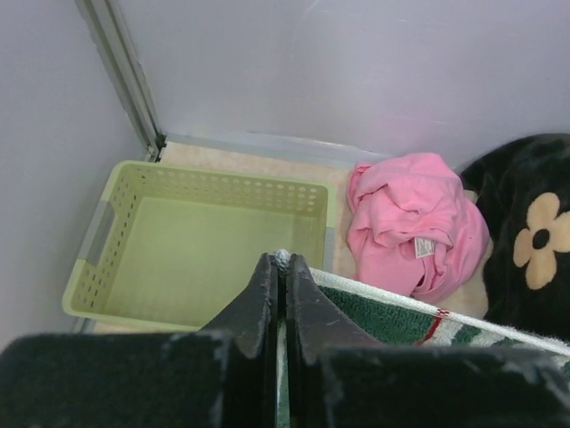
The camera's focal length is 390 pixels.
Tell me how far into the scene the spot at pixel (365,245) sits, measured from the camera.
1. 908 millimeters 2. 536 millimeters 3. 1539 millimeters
2

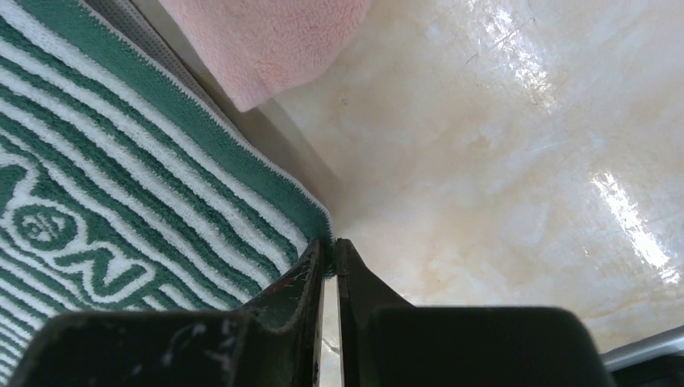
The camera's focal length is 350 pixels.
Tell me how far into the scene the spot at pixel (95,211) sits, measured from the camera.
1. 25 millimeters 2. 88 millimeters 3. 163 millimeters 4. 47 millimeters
3

